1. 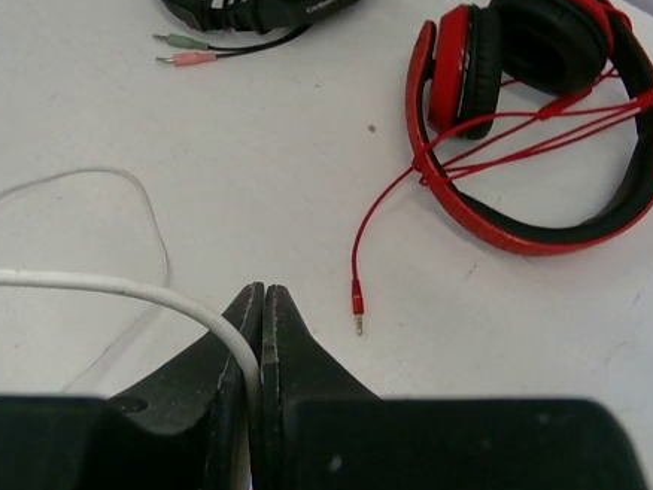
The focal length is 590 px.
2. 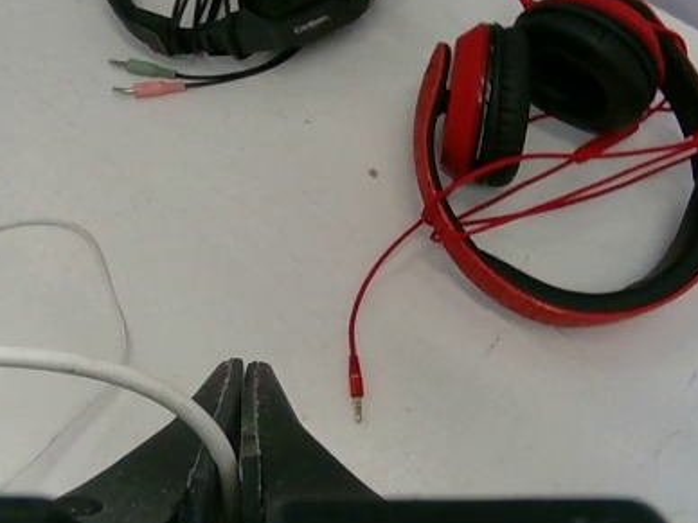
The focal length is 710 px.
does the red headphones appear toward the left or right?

right

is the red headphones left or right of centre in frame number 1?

right

